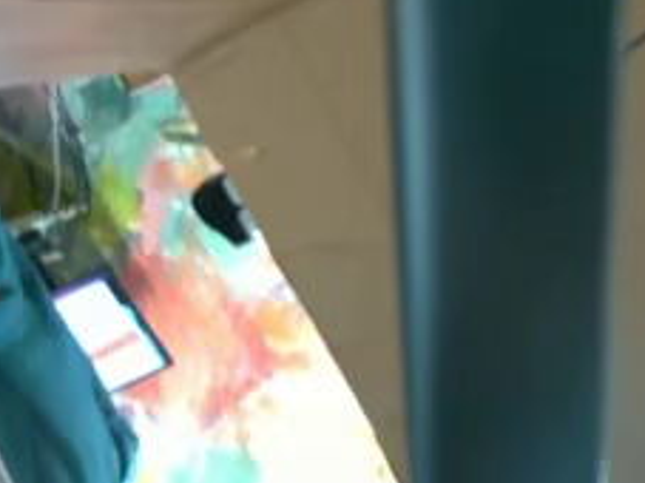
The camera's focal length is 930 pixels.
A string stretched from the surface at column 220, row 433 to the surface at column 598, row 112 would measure 270.2cm.
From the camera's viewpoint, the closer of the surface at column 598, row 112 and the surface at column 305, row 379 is the surface at column 598, row 112.
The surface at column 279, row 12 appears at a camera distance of 92.9cm.
